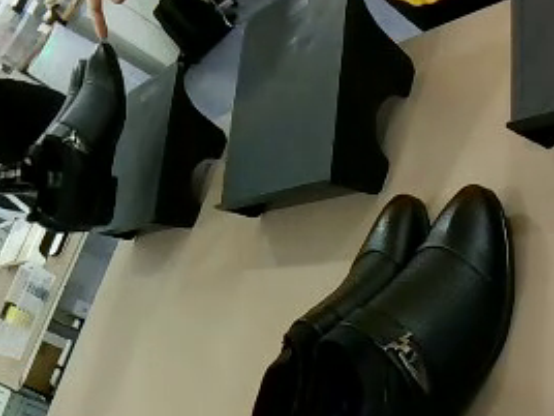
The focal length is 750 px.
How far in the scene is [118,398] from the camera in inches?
38.89

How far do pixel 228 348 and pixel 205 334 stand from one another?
6.7 cm

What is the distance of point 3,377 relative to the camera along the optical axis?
6.796 ft

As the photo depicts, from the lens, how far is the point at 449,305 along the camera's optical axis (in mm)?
503

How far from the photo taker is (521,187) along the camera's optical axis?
566 millimetres

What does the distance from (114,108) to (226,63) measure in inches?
144.82

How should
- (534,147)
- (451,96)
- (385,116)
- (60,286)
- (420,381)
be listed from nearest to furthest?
(420,381) → (534,147) → (451,96) → (385,116) → (60,286)

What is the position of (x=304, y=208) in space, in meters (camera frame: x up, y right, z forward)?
(0.000, 0.031, 0.832)

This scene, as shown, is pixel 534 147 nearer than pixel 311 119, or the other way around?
pixel 534 147

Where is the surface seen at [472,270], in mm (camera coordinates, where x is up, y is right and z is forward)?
(-43, 139, 517)

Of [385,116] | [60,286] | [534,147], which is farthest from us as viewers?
[60,286]

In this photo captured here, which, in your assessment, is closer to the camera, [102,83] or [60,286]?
[102,83]

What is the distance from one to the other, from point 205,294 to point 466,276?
0.472 metres

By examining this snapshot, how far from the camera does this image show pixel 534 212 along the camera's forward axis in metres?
0.544

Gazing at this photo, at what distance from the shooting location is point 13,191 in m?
1.010

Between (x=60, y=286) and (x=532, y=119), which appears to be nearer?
(x=532, y=119)

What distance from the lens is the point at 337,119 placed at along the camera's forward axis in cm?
70.4

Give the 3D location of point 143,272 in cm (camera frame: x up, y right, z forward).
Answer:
(-9.7, -20.3, 112.6)

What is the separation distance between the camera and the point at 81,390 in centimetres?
111.7

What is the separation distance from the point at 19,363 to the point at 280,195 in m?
1.528

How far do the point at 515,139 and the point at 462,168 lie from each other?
6.0 centimetres

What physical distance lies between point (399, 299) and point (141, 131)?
0.720 metres

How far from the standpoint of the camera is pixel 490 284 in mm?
512
